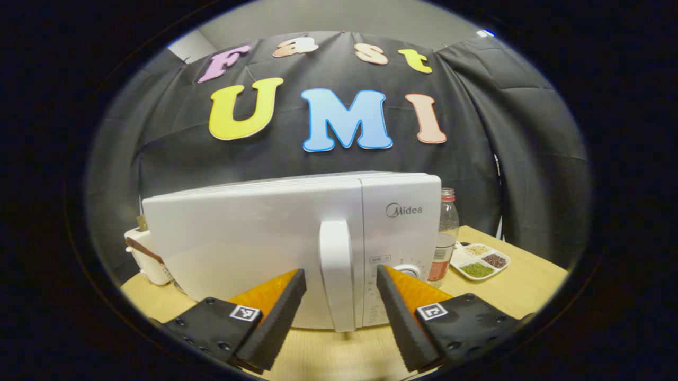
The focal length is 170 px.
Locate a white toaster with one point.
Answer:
(142, 258)

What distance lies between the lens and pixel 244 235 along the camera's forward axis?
144mm

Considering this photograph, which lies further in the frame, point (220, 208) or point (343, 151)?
point (343, 151)

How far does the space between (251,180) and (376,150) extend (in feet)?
1.657

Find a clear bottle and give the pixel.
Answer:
[444, 233]

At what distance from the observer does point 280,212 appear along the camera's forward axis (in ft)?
0.473

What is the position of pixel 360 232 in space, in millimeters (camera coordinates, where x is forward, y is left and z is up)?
(146, -19, -39)

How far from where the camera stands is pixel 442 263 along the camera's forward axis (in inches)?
9.83

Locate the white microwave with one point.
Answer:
[254, 238]

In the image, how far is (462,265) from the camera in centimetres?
30.6

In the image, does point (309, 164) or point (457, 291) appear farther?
point (309, 164)

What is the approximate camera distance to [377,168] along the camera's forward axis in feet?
2.174

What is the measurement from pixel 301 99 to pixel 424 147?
589 millimetres

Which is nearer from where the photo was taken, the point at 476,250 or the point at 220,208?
the point at 220,208

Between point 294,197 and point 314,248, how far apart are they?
0.056 metres

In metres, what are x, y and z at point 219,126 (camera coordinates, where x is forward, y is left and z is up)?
(0.514, 0.487, 0.314)

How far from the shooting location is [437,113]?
67.1cm

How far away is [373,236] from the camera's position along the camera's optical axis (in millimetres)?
147

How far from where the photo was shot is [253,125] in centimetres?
55.5

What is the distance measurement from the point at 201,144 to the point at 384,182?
73.0 centimetres
